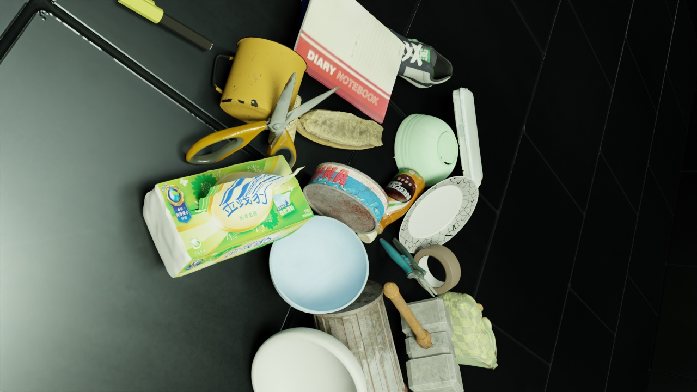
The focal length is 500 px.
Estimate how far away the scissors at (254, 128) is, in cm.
67.4
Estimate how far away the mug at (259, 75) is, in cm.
68.9
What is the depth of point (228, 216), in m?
0.568
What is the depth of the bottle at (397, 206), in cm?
91.1
